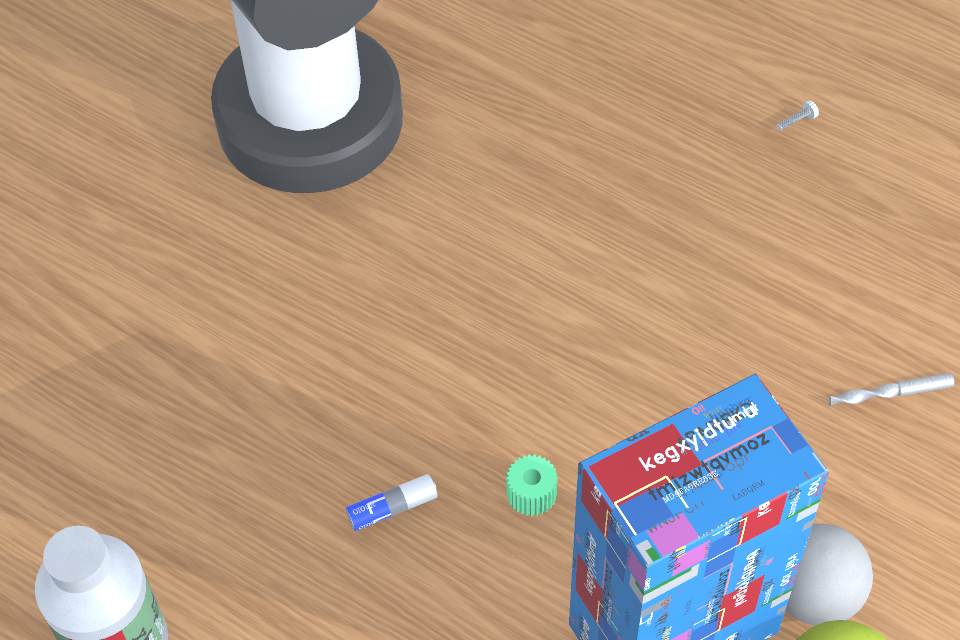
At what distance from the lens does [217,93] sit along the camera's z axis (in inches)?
43.49

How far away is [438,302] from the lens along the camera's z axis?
1059 mm

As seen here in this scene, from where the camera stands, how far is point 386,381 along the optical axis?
3.379 feet

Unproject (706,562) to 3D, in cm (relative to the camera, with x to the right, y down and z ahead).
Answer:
(10.2, 10.9, 79.6)

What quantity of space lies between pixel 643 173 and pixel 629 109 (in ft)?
0.17

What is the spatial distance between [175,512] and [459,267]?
22.8 centimetres

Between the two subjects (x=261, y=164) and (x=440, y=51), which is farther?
(x=440, y=51)

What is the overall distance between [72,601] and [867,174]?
0.55 meters

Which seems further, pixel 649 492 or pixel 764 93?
pixel 764 93

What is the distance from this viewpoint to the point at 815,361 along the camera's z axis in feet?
3.38

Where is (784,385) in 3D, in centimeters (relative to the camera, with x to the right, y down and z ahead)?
(17.7, 3.8, 102.3)

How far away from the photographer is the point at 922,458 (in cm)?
99.6

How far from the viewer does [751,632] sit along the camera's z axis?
3.002ft

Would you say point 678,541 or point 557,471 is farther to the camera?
point 557,471

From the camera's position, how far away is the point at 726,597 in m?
0.85

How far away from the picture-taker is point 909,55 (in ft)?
3.79

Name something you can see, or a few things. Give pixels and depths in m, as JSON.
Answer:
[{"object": "bottle", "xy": [96, 589], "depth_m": 0.859}]

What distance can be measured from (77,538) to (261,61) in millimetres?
324
